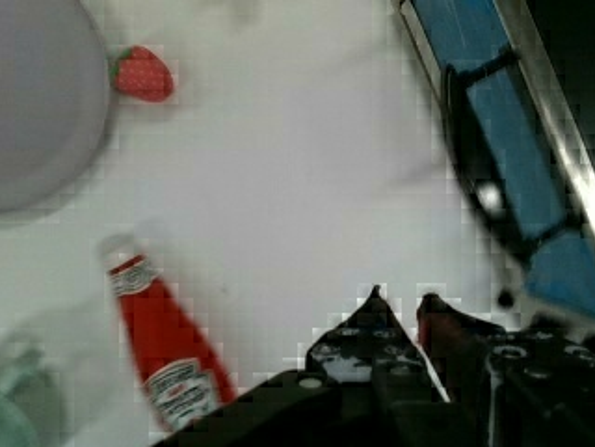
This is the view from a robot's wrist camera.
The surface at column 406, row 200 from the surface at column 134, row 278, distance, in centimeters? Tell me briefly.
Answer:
Somewhere around 21.1 cm.
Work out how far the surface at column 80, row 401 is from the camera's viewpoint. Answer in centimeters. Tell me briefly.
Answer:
About 41.5 cm.
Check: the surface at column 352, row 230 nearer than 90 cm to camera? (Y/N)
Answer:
Y
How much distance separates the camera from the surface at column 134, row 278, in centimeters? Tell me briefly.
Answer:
Estimated at 41.6 cm.
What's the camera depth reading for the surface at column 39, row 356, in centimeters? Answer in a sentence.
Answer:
The camera is 41.6 cm from the surface at column 39, row 356.
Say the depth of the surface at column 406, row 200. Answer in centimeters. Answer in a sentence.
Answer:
That's 44.0 cm.
